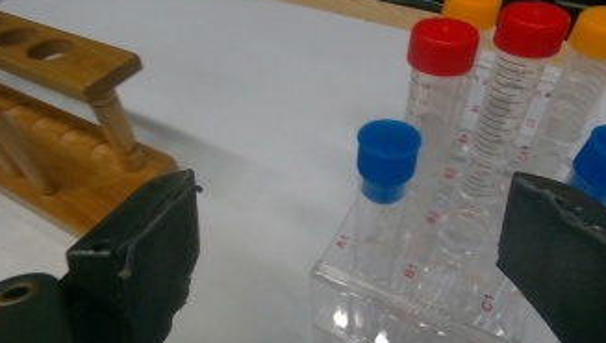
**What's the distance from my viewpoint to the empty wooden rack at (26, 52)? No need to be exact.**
Approximately 21 cm.

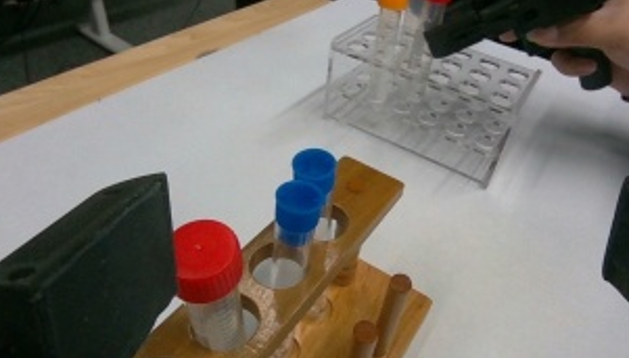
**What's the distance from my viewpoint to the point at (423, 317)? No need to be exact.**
Approximately 24 cm.

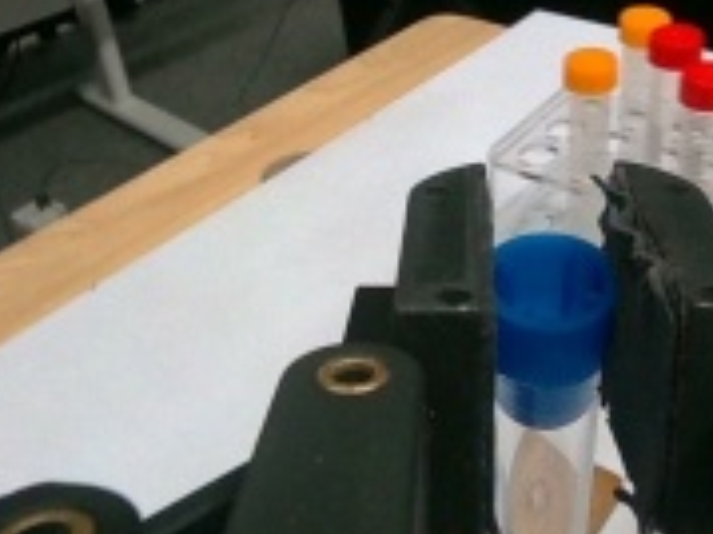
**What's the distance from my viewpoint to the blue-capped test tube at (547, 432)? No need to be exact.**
Approximately 10 cm.

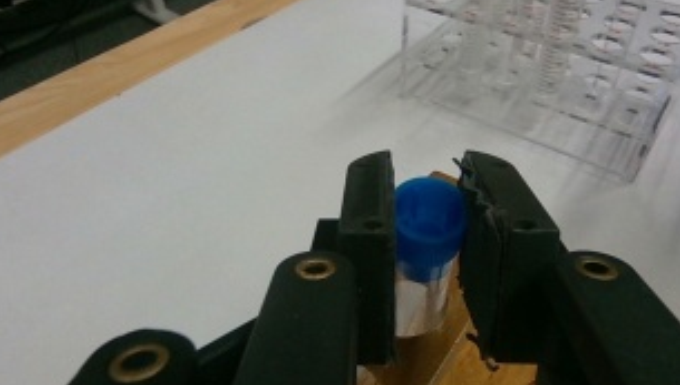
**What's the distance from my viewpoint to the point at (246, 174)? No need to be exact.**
Approximately 28 cm.

